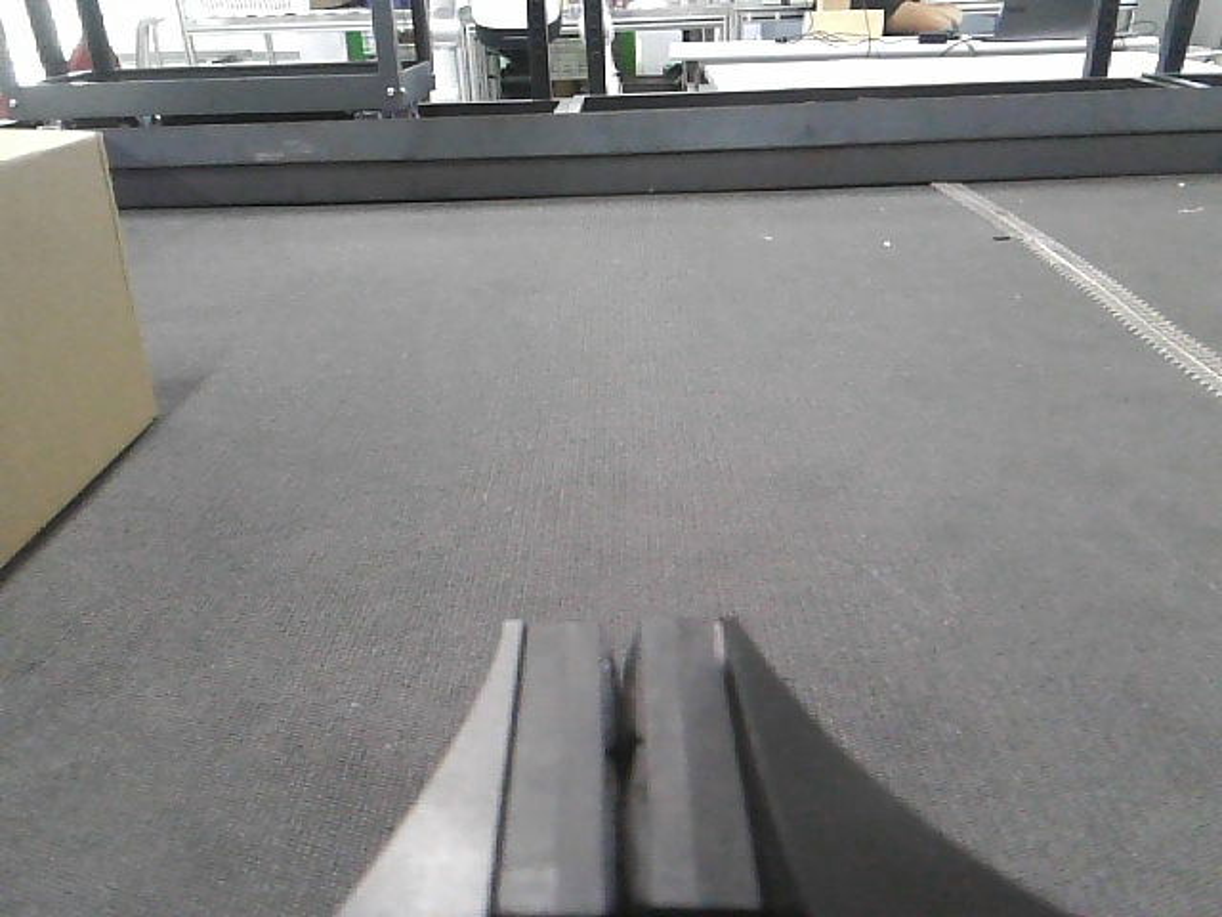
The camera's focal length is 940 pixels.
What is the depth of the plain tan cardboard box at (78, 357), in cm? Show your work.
True size ≈ 16.8 cm
Opposite edges: (78, 132), (78, 493)
Size in the image = 493 − 132 = 361 px
Depth = focal length × true size ÷ size in the image = 940 × 16.8 ÷ 361 = 43.7 cm
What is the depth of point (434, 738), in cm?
29.9
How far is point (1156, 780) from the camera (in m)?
0.269
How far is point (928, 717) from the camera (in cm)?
29.8
